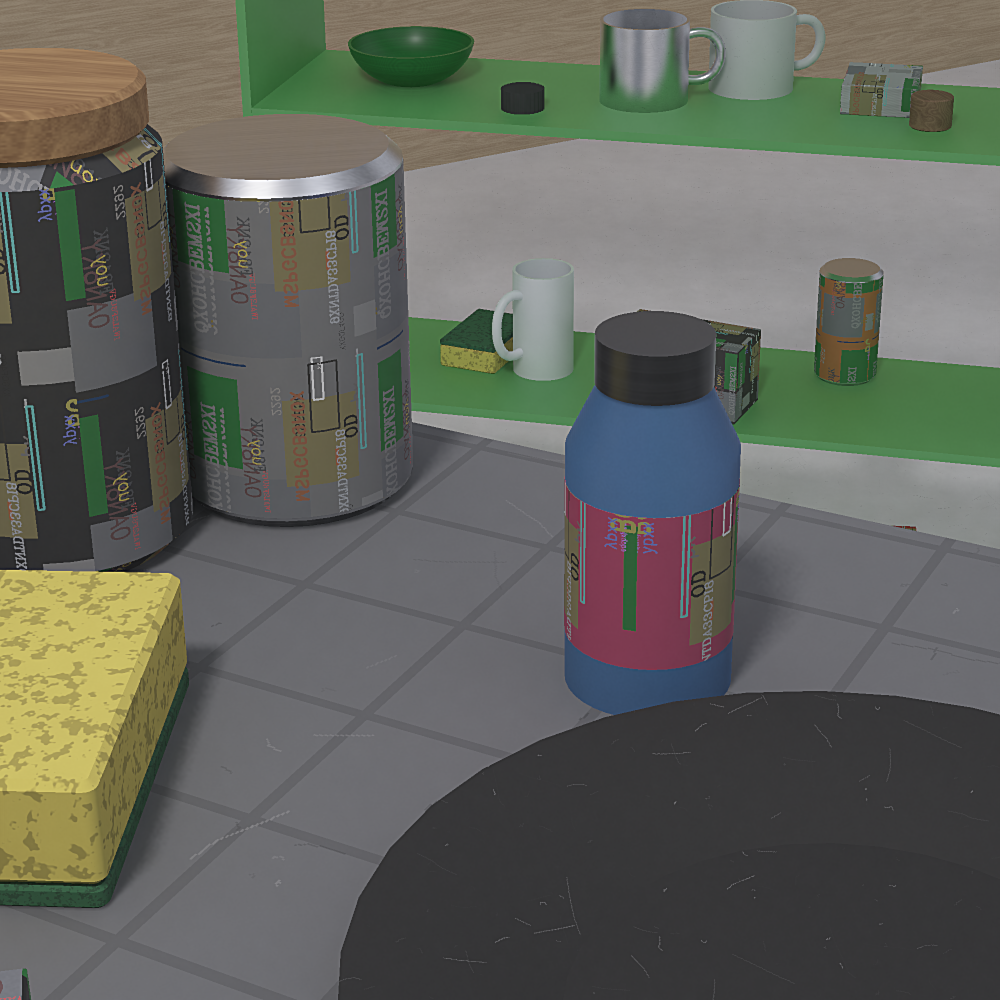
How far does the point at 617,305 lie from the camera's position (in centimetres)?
333.7

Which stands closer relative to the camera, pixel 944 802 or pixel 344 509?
pixel 944 802

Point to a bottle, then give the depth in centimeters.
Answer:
(650, 519), 52.7 centimeters

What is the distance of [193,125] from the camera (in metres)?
3.702

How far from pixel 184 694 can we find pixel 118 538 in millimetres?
71

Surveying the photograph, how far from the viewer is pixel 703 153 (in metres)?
4.034

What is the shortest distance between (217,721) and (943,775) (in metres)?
0.185

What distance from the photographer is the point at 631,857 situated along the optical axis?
0.488m

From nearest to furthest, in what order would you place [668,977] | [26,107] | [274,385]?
1. [668,977]
2. [26,107]
3. [274,385]

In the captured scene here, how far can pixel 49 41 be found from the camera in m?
3.513

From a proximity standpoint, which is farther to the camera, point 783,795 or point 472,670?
point 472,670

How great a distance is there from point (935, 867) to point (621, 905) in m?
0.073

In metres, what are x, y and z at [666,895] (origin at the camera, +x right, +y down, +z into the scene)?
(0.037, 0.089, 0.480)

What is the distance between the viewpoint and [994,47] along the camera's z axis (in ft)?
15.057

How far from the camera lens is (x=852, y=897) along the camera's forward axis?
18.83 inches

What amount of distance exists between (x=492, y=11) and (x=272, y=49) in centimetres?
181.4

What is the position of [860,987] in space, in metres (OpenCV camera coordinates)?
(0.076, 0.103, 0.451)

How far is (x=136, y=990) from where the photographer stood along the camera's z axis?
45.9 cm
